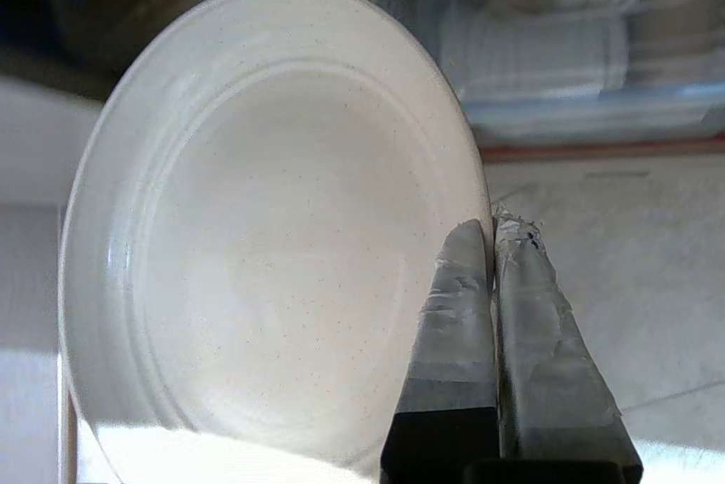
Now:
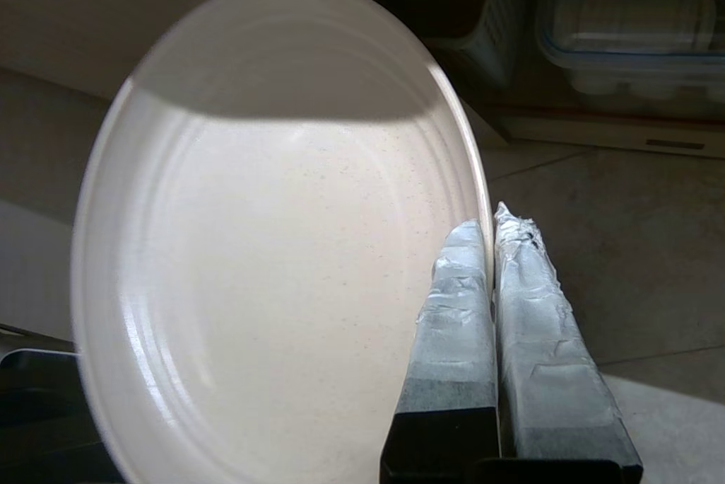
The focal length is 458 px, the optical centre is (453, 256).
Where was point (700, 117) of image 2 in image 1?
[639, 141]
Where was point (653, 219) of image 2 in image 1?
[610, 252]
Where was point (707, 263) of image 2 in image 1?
[677, 295]
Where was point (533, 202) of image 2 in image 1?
hidden
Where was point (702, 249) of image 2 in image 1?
[668, 280]
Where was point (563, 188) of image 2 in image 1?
hidden
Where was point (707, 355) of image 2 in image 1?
[694, 397]
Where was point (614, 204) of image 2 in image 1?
[565, 242]
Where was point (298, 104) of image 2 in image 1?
out of view
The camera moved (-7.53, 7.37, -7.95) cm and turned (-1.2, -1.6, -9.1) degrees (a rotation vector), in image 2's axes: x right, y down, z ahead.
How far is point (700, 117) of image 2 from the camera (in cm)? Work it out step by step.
Match in image 1: (639, 141)
Lens distortion: small
Without the rotation = (639, 141) rotated by (1.2, 1.6, 9.1) degrees = (672, 162)
Shift in y = 162 - 117 = 45 px
Pixels from centre = 162 - 256 = -94 px
Depth = (focal length * move down - pixels from centre * move ahead) / shift = (458 * 7.37 - (-94) * (-7.95)) / 45 = (3375.46 - 747.3) / 45 = 2628.16 / 45 = 58.4 cm
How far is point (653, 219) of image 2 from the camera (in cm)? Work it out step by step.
Match in image 1: (610, 252)
Lens distortion: small
Without the rotation = (610, 252) rotated by (1.2, 1.6, 9.1) degrees = (624, 269)
Shift in y = 269 - 219 = 50 px
Pixels from centre = 269 - 256 = 13 px
Depth = (focal length * move down - pixels from centre * move ahead) / shift = (458 * 7.37 - 13 * (-7.95)) / 50 = (3375.46 - (-103.35)) / 50 = 3478.81 / 50 = 69.6 cm
